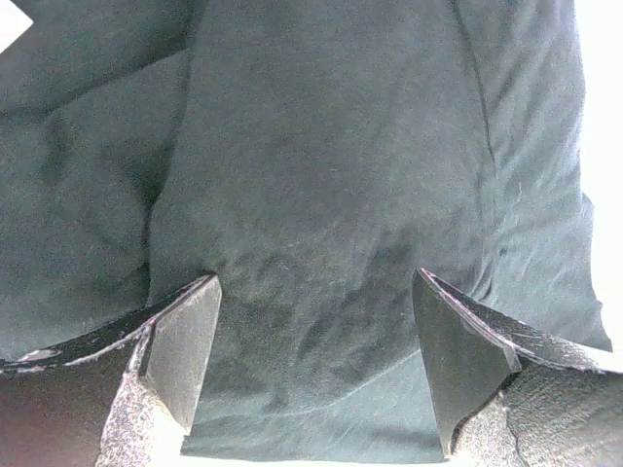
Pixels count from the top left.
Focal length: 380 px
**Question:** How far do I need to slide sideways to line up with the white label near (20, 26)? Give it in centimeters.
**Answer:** Maybe 6.9 centimeters to the left.

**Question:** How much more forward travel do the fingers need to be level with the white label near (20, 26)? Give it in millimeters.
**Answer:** It's 15 millimeters.

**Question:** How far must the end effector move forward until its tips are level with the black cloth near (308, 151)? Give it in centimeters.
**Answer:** 3.4 centimeters in the pointing direction.

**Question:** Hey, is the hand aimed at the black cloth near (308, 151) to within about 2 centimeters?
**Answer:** no

